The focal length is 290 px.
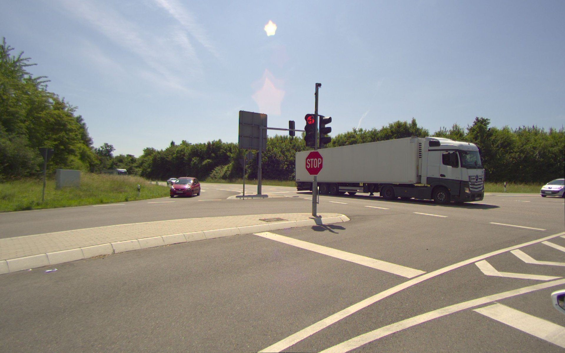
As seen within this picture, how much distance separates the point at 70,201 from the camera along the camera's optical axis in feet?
50.0

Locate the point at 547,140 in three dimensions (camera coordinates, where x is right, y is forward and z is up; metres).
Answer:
(38.46, 42.43, 5.38)

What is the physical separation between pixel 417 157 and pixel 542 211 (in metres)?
6.78

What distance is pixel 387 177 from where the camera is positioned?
19947mm

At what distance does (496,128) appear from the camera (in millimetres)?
47130

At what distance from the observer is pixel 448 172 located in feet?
54.4

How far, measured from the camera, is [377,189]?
20.8m

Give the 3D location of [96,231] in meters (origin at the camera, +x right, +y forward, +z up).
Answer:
(-4.44, 6.81, -1.19)

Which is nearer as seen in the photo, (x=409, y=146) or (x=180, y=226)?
(x=180, y=226)

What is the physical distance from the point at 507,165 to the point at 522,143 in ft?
17.7

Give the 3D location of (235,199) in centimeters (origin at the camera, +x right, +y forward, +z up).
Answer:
(-307, 1822, -123)

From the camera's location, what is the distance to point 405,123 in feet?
189

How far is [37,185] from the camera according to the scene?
17.1 meters

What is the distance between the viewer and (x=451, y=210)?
13.0 meters

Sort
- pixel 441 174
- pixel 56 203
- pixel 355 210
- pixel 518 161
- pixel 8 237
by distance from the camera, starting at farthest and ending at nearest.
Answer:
pixel 518 161 > pixel 441 174 > pixel 56 203 > pixel 355 210 > pixel 8 237

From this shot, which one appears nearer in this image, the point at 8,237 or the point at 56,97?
the point at 8,237

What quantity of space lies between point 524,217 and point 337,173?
1431 centimetres

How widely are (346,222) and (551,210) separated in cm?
1065

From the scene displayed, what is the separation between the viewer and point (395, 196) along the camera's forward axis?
2074 cm

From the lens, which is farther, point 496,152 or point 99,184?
point 496,152

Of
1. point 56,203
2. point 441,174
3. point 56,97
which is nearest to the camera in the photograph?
point 56,203

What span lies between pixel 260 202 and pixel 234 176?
176 ft

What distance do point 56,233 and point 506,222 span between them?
13.2 metres
